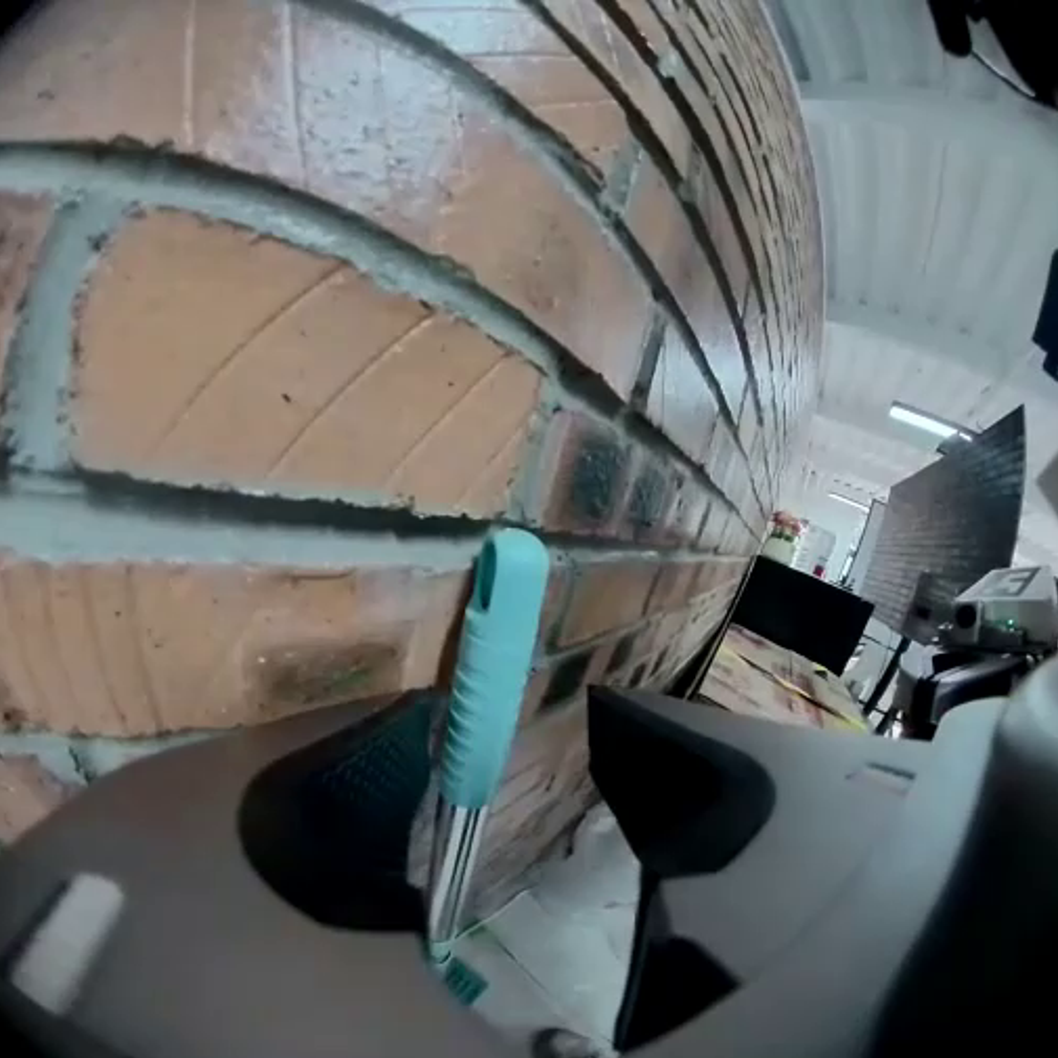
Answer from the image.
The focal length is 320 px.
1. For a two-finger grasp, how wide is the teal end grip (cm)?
2.2 centimetres
